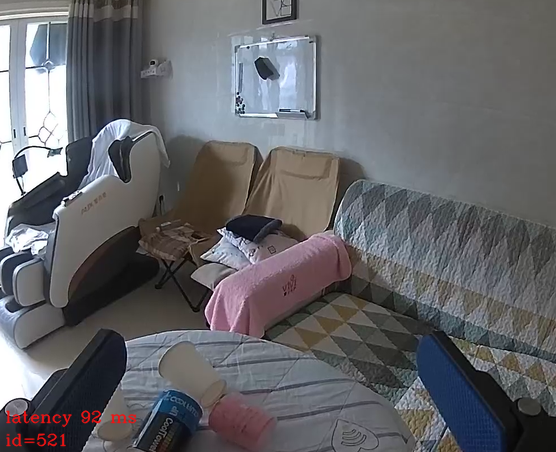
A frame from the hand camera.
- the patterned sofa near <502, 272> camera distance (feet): 3.5
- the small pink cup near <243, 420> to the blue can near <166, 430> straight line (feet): 0.3
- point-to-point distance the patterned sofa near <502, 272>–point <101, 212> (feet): 6.3
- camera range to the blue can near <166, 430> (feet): 1.1
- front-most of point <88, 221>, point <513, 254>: point <513, 254>
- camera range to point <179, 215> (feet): 7.4
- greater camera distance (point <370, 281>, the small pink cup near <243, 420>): point <370, 281>
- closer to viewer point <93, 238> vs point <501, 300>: point <501, 300>
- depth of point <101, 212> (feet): 5.7
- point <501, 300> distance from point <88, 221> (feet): 6.3
